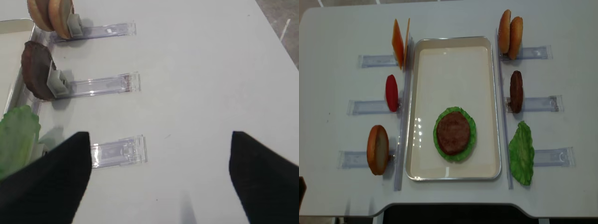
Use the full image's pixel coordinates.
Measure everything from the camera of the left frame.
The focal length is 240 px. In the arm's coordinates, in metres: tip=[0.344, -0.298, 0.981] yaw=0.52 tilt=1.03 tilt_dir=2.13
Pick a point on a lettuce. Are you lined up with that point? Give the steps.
Lettuce: at (17, 135)
Where the gripper would land, going straight down: (171, 221)
Gap right in the image ≈ -0.153 m
Gap up in the image ≈ 0.067 m
Image right, in the arm's axes = (cos(yaw), sin(yaw)) = (cos(0.52), sin(0.52)) = (0.868, 0.497)
Image up, in the arm's axes = (-sin(yaw), cos(yaw)) = (-0.497, 0.868)
Move = gap right · image right + gap up · image up = -0.153 · (0.868, 0.497) + 0.067 · (-0.497, 0.868) = (-0.166, -0.018) m
Target = tip + move = (0.344, -0.298) + (-0.166, -0.018) = (0.178, -0.316) m
Distance to move = √((-0.166)² + (-0.018)²) = 0.167 m
Lined up (within 0.02 m)? 0.167 ≥ 0.02, so no
